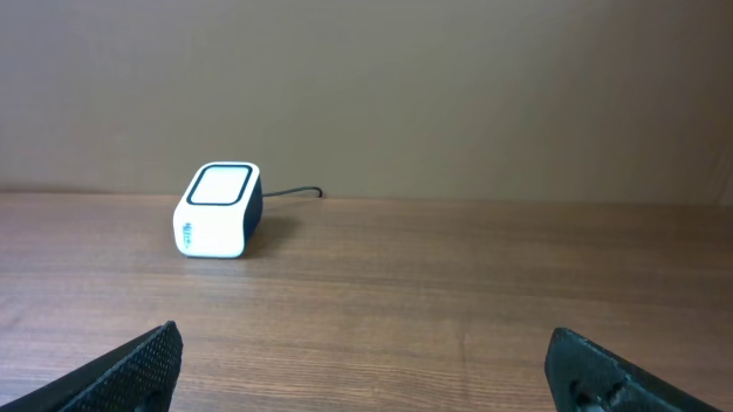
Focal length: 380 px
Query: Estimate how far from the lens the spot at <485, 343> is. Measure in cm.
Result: 34.8
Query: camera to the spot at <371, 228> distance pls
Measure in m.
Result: 0.551
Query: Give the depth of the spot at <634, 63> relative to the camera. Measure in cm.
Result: 52.4
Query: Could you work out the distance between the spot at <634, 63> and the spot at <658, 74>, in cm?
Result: 4.0
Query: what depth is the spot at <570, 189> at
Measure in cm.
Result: 61.3
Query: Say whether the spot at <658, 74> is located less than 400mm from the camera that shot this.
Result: No
